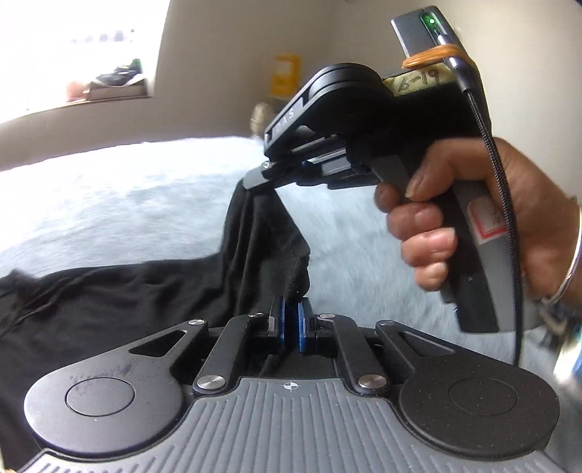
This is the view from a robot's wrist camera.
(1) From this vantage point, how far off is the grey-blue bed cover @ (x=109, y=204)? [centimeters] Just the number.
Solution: 34.2
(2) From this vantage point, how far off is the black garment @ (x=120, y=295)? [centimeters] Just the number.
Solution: 20.5
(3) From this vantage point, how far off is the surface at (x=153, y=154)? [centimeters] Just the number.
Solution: 59.3
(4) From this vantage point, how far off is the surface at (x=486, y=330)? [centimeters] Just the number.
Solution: 11.0
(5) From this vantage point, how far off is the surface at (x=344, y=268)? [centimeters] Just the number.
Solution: 29.8
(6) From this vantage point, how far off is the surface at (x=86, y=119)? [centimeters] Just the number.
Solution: 97.3
